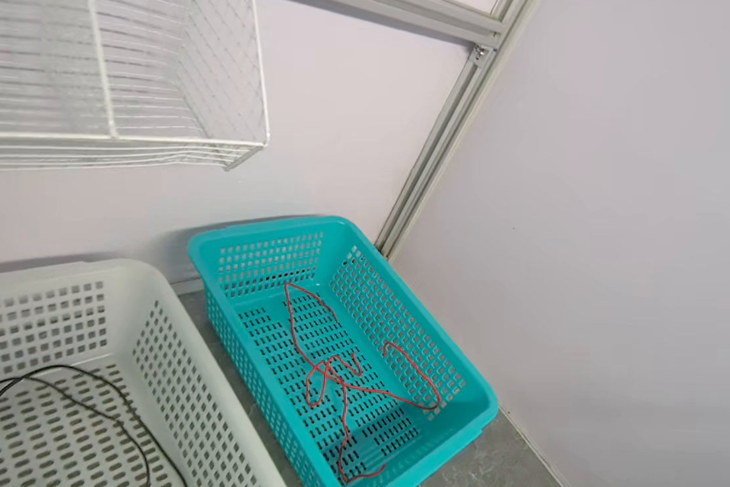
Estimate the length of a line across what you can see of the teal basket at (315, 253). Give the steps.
Physical span ≈ 35.8 cm
Edges: (274, 221), (422, 481)
Span in the image = √((422 − 274)² + (481 − 221)²) = 299 px
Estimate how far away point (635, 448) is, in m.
0.629
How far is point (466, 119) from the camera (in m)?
0.709
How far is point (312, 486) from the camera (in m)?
0.446
